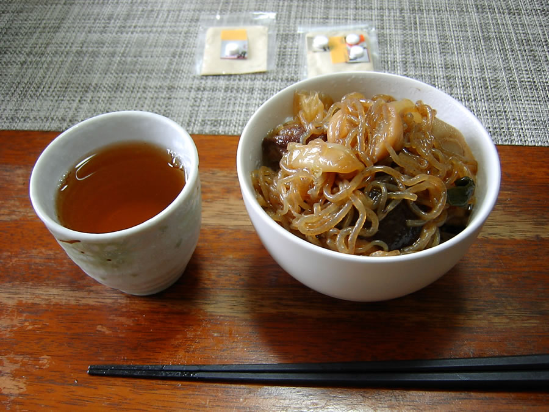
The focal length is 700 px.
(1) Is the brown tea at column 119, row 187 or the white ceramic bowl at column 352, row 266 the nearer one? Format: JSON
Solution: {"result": "white ceramic bowl"}
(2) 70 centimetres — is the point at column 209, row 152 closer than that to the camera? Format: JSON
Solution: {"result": true}
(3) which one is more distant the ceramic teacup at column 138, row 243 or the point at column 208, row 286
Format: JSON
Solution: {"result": "point at column 208, row 286"}
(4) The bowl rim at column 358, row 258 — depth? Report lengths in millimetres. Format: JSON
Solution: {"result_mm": 299}
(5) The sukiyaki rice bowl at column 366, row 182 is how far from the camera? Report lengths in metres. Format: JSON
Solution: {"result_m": 0.330}
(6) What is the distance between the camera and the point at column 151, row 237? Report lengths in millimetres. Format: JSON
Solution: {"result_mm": 320}
